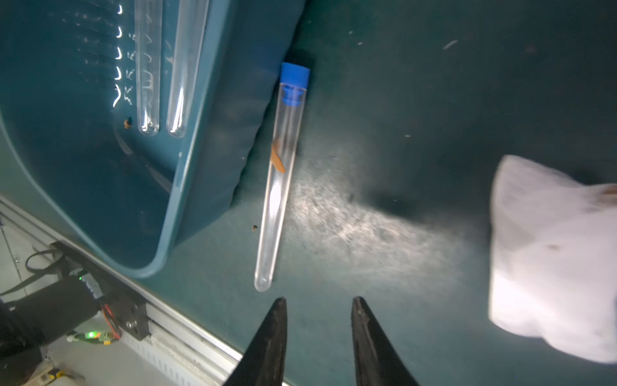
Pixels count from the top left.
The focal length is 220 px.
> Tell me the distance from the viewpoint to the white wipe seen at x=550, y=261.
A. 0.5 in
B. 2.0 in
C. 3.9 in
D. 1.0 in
C.
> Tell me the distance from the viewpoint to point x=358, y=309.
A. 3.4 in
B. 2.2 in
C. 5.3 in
A.
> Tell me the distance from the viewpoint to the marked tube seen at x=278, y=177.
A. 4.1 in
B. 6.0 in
B.
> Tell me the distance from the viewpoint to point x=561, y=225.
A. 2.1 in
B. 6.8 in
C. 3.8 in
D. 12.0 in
C.
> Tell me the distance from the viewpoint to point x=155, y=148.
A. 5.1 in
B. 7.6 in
B.
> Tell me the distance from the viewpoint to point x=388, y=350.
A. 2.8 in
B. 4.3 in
A.
